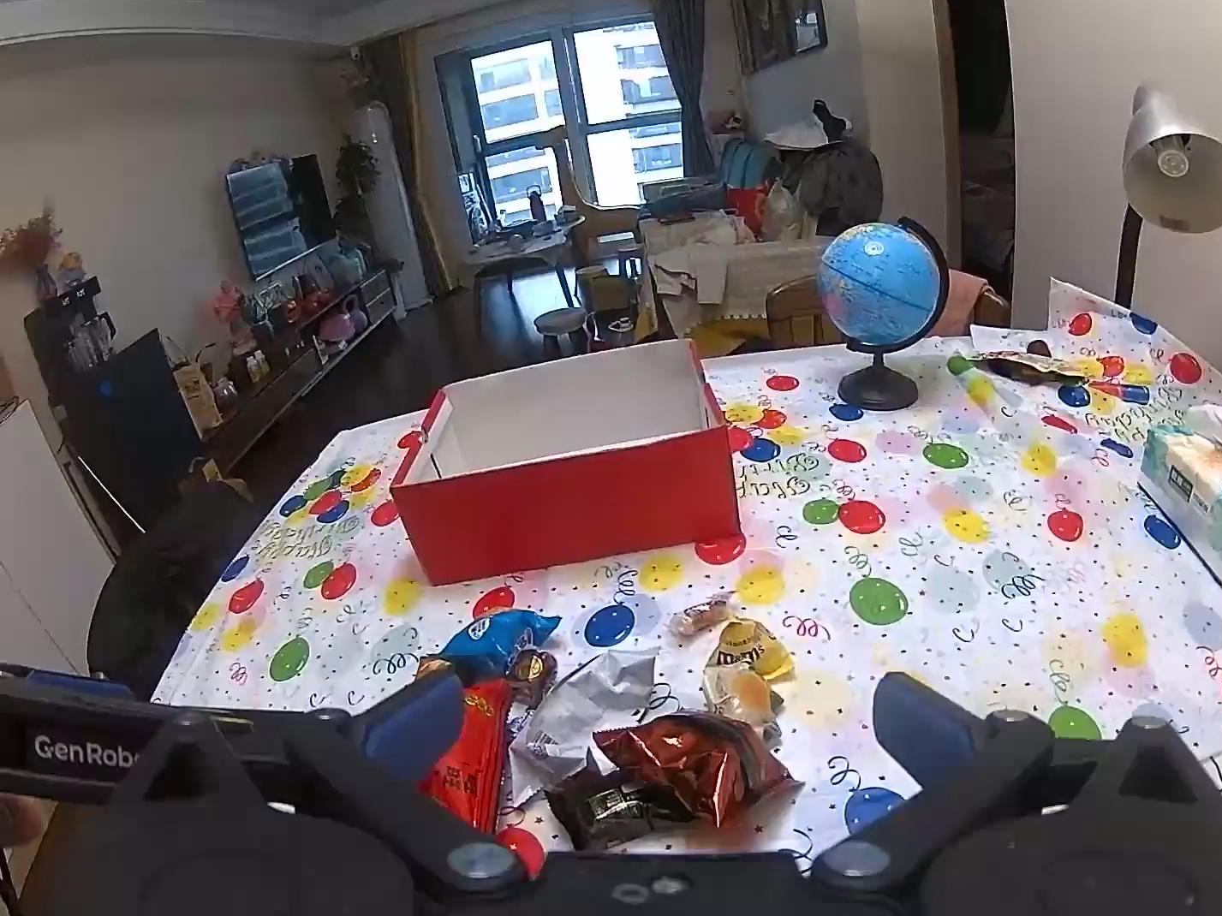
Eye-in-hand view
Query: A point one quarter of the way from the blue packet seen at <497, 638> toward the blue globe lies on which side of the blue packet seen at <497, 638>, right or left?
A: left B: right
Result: B
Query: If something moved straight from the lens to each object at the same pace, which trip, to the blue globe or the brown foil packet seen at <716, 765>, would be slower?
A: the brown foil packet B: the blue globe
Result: B
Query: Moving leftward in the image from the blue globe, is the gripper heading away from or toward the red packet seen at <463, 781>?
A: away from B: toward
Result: B
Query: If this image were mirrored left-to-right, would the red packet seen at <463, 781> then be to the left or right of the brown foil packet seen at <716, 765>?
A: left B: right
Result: B
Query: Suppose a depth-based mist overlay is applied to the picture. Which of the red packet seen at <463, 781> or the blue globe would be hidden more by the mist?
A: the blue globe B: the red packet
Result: A
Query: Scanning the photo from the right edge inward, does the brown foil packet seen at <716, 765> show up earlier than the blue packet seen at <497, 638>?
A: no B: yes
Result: B
